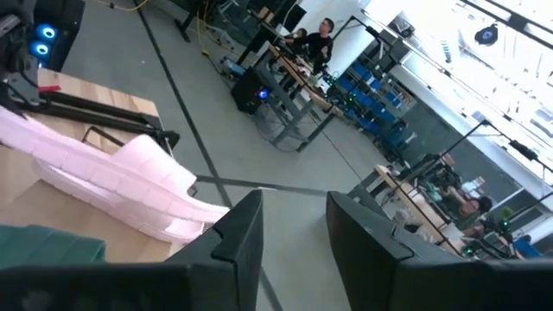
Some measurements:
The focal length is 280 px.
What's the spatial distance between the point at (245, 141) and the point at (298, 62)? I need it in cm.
Around 144 cm
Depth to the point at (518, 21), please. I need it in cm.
Around 208 cm
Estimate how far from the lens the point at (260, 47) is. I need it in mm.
Around 4531 mm
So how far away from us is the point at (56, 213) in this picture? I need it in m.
Around 0.35 m
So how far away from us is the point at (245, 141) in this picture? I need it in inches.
Around 129 in
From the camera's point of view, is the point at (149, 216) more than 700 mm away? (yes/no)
No
